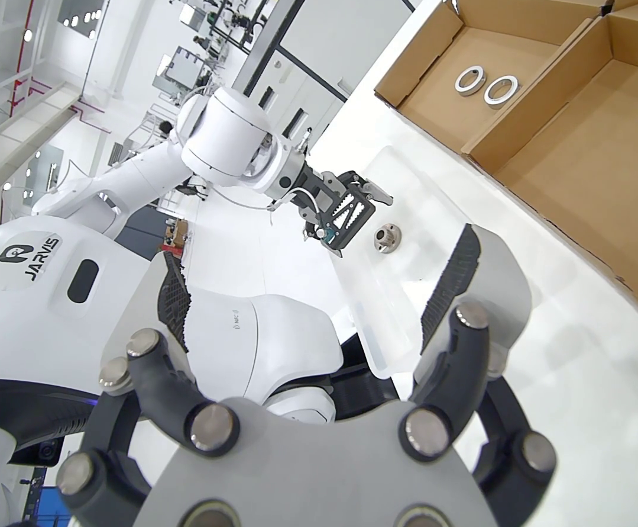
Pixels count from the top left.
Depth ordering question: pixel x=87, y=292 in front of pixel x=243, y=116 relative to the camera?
no

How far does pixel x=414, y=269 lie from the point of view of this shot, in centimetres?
45.9

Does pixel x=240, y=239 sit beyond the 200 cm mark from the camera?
yes

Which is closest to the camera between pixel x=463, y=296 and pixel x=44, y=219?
pixel x=463, y=296

